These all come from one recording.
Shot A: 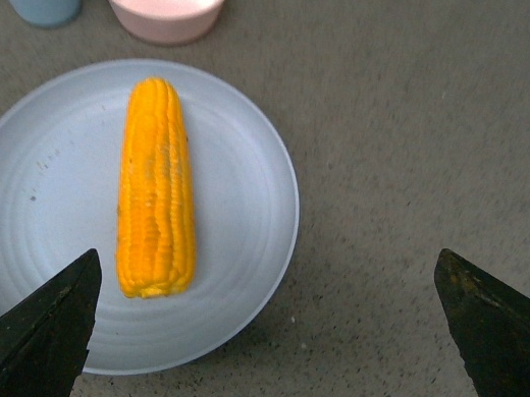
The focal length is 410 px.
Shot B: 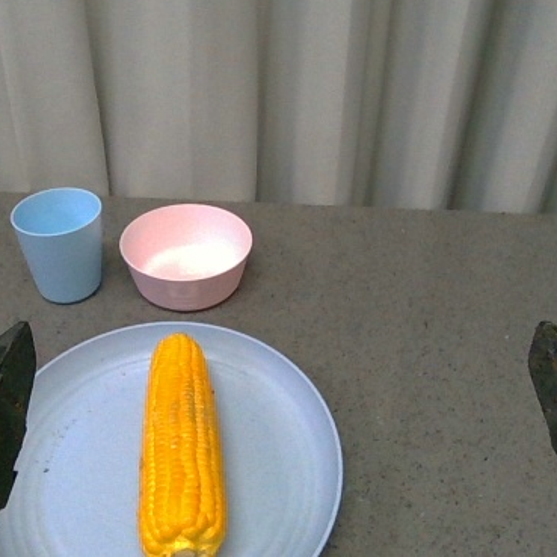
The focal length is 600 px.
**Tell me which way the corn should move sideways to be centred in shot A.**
right

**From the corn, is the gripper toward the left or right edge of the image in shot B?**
right

